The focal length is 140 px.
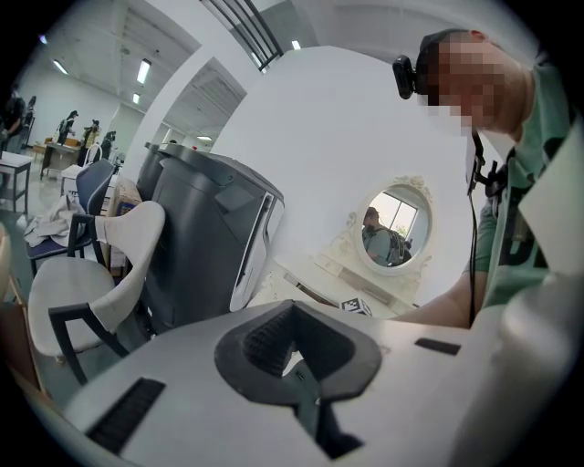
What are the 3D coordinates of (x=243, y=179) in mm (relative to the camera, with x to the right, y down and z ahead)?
(-181, -202, 479)

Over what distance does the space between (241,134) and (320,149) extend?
3.593 feet

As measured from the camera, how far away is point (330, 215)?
3.151 ft

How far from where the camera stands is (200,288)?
0.498 m

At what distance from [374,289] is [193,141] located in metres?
7.659

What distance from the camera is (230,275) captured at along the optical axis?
0.640 meters

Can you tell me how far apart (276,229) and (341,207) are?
534mm

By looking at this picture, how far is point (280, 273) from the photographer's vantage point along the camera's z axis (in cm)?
63.7

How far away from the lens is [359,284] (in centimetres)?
78.9

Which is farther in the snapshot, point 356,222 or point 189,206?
point 356,222

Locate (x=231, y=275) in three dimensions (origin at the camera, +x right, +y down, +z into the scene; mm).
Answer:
(-307, 217, 651)

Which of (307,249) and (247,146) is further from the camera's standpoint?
(247,146)

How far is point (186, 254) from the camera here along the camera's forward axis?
422 millimetres

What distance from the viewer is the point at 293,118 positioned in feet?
3.803

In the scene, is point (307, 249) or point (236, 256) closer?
point (236, 256)

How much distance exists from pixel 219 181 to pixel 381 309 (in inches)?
39.91

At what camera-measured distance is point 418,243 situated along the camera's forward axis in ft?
2.429

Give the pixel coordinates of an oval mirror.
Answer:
(394, 228)
